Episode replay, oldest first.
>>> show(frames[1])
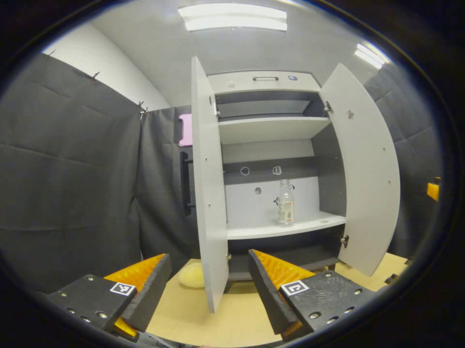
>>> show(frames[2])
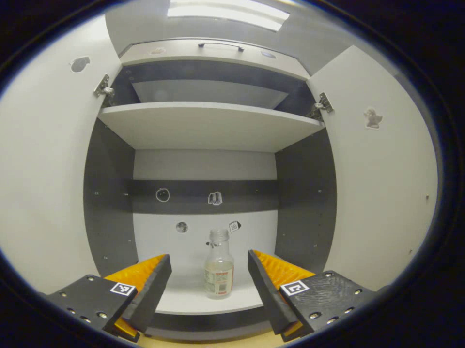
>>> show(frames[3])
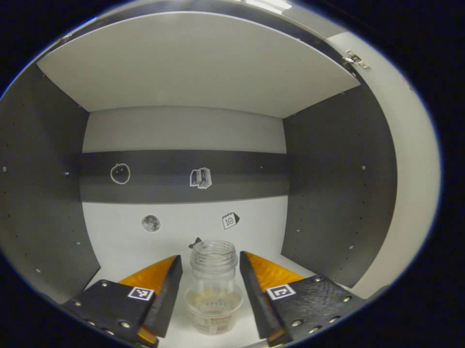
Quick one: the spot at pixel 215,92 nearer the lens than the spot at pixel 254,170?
Yes
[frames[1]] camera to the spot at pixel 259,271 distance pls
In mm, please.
112
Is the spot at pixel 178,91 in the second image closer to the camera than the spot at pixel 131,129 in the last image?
No
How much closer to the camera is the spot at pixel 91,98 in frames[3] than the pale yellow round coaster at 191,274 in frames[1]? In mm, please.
382
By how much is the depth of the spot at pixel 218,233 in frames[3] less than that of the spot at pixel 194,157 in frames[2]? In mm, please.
181
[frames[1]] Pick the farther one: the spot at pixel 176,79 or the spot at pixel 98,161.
spot at pixel 176,79
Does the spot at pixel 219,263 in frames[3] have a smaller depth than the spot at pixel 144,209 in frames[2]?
Yes
